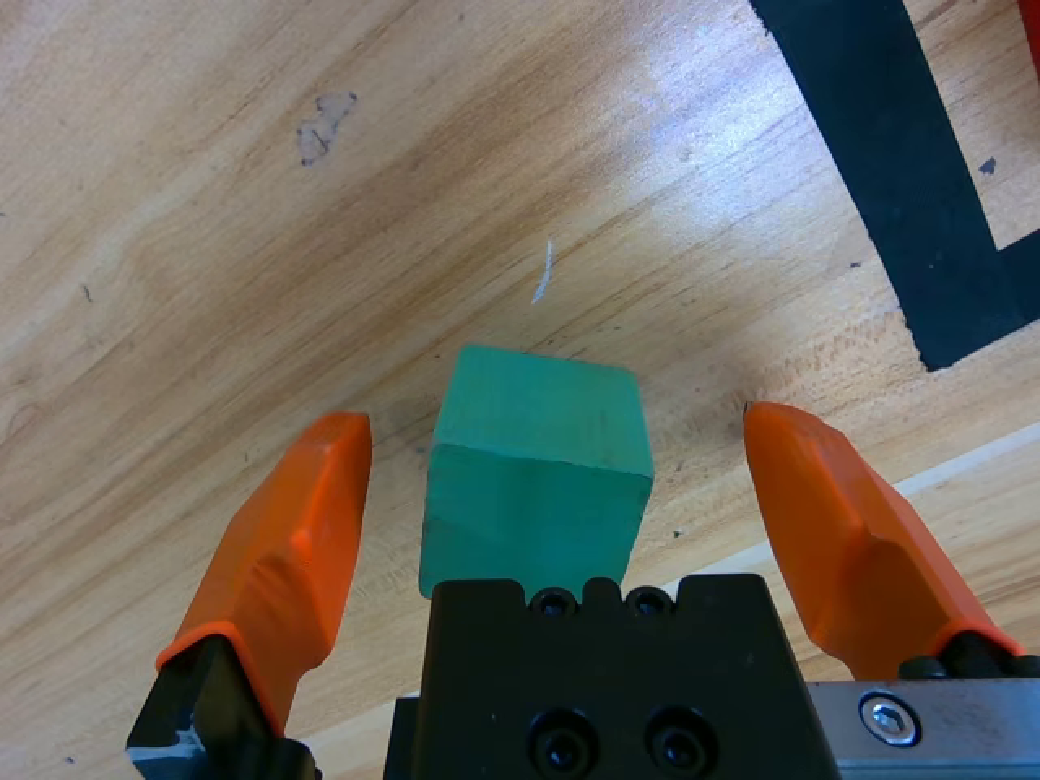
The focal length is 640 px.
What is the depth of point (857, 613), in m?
0.10
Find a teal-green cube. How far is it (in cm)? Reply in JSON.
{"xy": [540, 483], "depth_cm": 11.5}
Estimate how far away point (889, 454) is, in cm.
15.6
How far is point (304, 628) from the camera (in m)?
0.10
